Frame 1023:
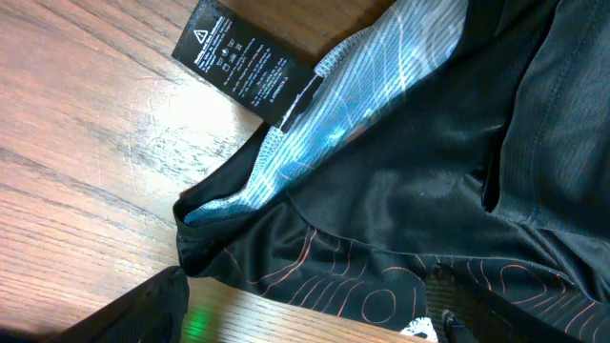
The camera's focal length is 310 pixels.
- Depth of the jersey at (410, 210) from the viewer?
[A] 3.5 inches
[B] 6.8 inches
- [B]
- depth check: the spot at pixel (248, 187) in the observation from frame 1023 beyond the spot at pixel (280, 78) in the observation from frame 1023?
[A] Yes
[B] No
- [A]
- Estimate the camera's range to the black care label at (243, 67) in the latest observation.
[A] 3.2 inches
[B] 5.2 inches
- [B]
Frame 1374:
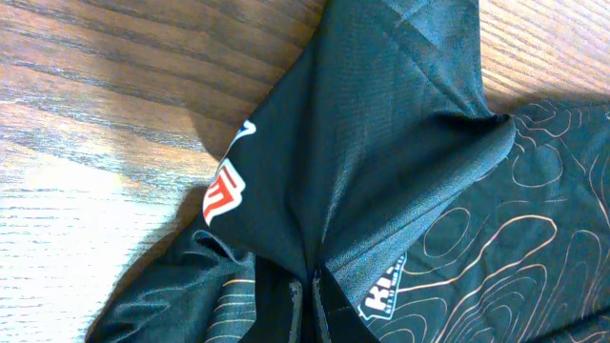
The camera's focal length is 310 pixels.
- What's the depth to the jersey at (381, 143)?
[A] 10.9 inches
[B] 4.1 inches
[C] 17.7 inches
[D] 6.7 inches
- [D]
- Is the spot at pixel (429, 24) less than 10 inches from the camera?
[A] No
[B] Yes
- [B]
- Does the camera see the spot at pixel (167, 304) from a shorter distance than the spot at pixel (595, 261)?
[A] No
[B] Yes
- [B]
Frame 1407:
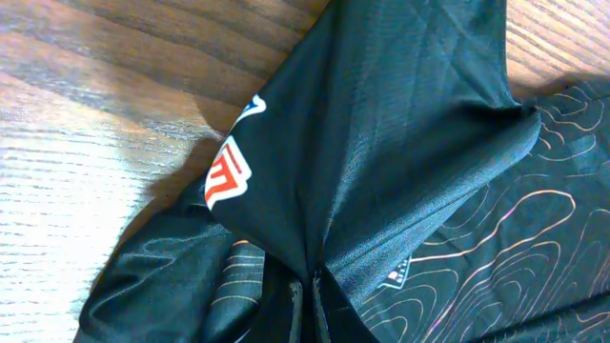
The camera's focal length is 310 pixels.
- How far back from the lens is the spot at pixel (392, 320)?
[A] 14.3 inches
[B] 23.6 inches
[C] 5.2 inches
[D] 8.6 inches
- [D]
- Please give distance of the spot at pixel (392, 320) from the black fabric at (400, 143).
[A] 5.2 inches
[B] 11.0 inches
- [A]
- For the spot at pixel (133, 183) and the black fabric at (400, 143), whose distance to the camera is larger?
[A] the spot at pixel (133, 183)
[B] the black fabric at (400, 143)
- [B]
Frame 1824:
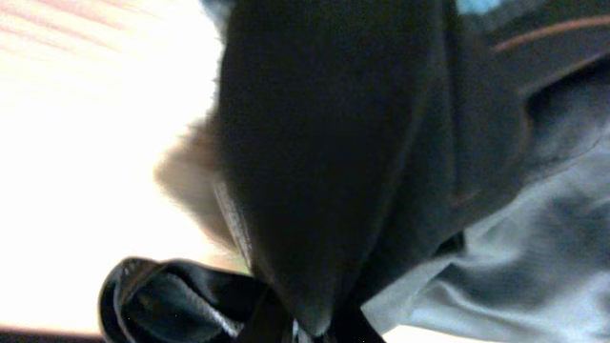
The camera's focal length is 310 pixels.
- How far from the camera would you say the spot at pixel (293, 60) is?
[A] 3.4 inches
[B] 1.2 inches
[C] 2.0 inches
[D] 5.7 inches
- [A]
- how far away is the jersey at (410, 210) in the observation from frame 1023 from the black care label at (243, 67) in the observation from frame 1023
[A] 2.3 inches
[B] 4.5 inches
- [B]
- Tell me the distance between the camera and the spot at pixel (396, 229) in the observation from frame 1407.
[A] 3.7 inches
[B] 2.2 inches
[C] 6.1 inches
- [C]
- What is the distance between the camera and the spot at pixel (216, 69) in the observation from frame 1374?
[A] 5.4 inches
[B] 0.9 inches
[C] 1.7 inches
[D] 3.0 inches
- [A]
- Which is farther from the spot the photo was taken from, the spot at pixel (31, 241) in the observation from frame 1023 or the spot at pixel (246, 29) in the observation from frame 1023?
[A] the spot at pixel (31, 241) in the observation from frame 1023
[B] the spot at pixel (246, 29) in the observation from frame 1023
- [A]
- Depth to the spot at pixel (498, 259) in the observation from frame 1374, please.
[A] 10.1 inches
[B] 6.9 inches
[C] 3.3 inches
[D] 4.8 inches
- [A]
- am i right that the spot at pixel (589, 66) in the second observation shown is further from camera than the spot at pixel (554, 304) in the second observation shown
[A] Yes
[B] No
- [B]
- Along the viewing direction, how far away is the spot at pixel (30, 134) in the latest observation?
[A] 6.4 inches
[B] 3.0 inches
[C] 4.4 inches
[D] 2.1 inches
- [C]
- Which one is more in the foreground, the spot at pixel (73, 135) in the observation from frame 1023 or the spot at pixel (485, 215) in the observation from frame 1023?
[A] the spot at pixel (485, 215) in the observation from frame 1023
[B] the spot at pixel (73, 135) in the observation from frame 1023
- [B]
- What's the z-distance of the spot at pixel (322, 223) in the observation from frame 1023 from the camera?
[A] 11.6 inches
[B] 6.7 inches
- [B]
